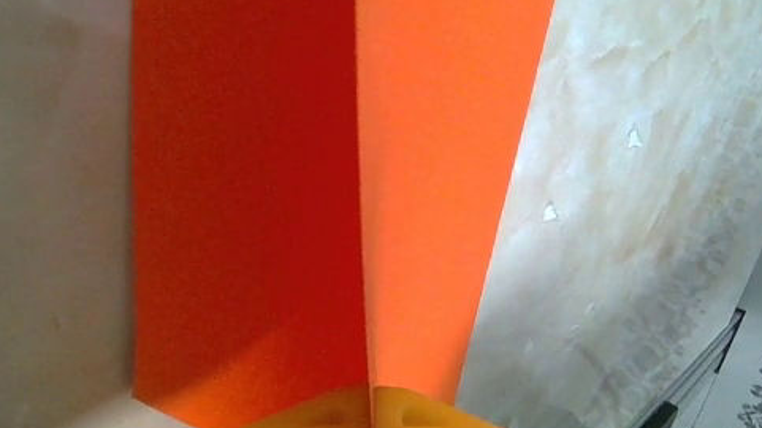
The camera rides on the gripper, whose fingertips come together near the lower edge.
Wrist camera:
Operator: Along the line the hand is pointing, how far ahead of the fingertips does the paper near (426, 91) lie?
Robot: 3.7 cm
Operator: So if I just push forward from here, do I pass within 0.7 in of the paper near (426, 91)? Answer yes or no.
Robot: no
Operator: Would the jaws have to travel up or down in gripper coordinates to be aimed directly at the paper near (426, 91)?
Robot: up
